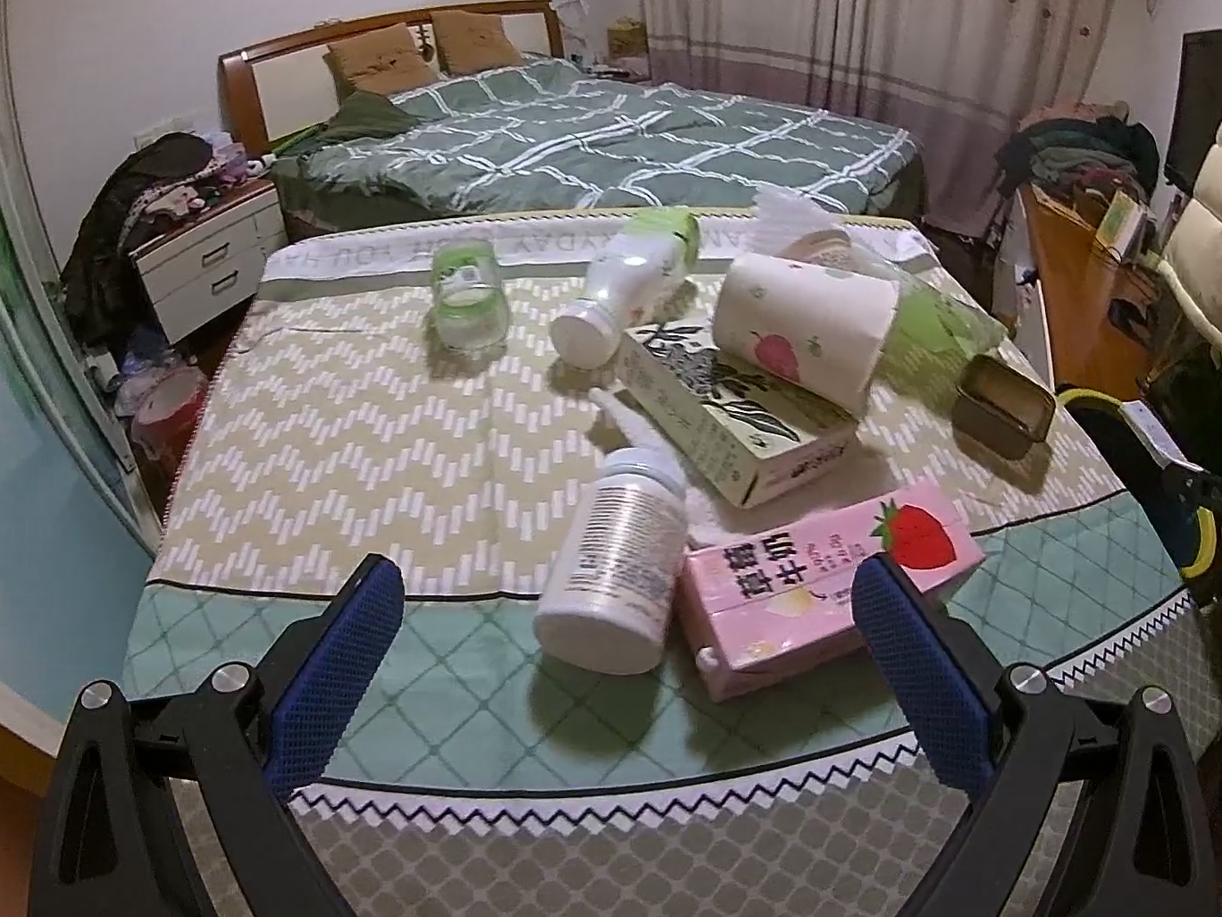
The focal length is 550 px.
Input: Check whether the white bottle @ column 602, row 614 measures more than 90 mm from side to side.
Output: nope
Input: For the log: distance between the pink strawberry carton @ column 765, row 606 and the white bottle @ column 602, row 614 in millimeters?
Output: 57
